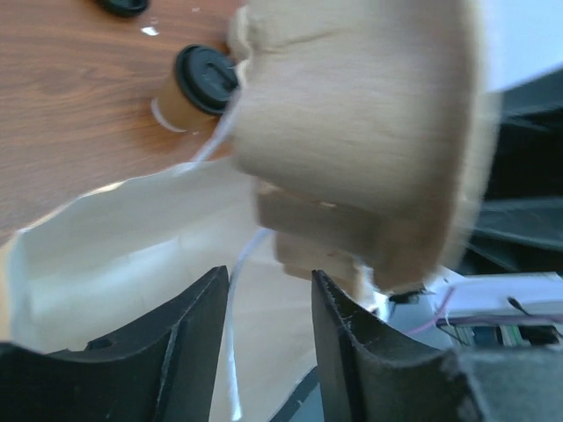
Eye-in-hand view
Operator: Taking depth into account, what's the distance between the surface at (139,149) and the surface at (537,252)?
Options: 24.8 cm | 41.9 cm
Robot: 41.9 cm
Operator: Range to the surface at (153,90)?
Options: 46.3 cm | 28.9 cm | 119.1 cm | 74.3 cm
Robot: 46.3 cm
Operator: How far from the camera would you say the surface at (513,153) is?
Options: 31.9 cm | 16.2 cm | 4.2 cm | 8.3 cm
Robot: 16.2 cm
Operator: What's the depth of the surface at (139,149) in this frame?
Options: 42.8 cm | 144.3 cm | 78.6 cm
Robot: 42.8 cm
Operator: Less than 93 cm from the camera: is that where the surface at (95,154) is?
Options: Yes | No
Robot: Yes
Operator: In this image, is the surface at (435,34) over 9 cm away from the camera?
Options: Yes | No
Robot: No
Operator: Camera distance of the surface at (115,95)?
Options: 24.8 cm | 42.3 cm
Robot: 42.3 cm
